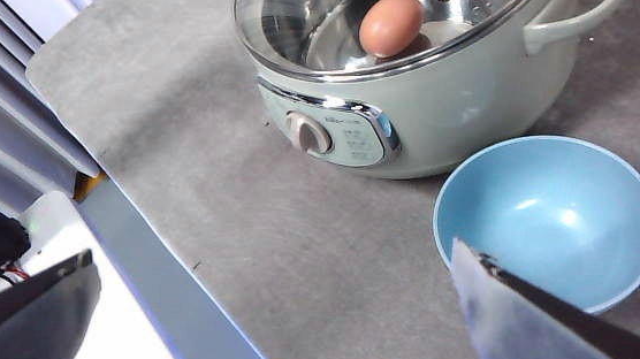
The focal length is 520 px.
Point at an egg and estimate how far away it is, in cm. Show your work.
Location: (393, 21)
Edge pixels: (372, 6), (410, 43)
Apparent size = sqrt((410 - 372)**2 + (43 - 6)**2) = 53 px
Actual size ~ 4.3 cm
Depth = focal length * actual size / apparent size = 520 * 4.3 / 53 = 42.2 cm
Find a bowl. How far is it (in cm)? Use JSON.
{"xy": [546, 204], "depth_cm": 35.0}
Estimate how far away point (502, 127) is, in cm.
35.6
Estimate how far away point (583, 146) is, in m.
0.319
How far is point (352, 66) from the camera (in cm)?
46.9
